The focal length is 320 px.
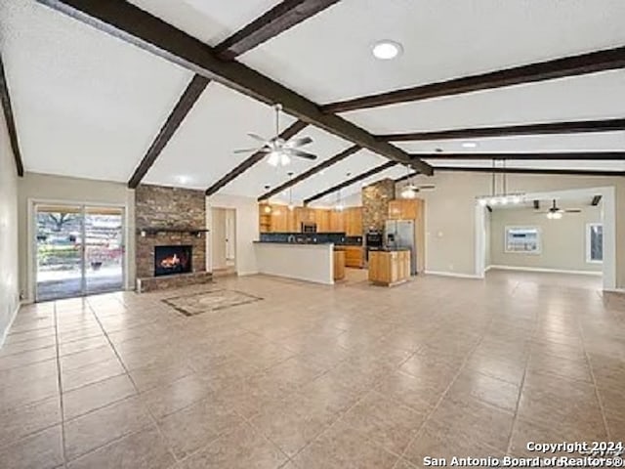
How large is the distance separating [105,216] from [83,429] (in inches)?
251

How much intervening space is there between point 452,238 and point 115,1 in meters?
9.55

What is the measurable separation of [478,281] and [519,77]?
6.68 metres

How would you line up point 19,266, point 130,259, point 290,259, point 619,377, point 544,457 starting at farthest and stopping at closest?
point 290,259, point 130,259, point 19,266, point 619,377, point 544,457

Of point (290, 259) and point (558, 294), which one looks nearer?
point (558, 294)

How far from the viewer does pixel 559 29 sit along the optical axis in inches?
98.7

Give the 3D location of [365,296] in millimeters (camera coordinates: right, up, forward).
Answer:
(1139, -1327, 6793)

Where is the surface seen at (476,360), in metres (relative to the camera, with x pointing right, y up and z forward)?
(1.77, -1.36, 3.44)

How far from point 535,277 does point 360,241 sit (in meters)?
5.45

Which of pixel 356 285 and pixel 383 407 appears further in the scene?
pixel 356 285

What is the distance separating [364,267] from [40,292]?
9098 mm

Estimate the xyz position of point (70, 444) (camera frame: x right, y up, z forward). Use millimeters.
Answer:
(-1616, -1401, 2123)

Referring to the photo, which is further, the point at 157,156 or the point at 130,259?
the point at 130,259

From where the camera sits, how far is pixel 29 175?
632 centimetres

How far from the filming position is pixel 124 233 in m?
7.63

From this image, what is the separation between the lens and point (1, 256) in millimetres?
4098

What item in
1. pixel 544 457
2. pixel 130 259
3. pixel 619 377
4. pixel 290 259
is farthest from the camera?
pixel 290 259

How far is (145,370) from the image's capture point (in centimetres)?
321

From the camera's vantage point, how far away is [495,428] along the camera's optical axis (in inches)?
89.1

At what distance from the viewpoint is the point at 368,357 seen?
3.54m

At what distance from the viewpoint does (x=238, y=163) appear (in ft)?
25.2

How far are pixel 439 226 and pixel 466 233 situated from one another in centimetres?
83

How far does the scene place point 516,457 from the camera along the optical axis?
198cm
